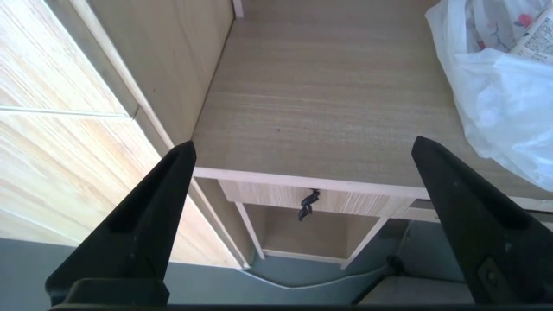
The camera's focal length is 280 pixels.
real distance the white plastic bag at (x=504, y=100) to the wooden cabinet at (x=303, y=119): 24.1 centimeters.
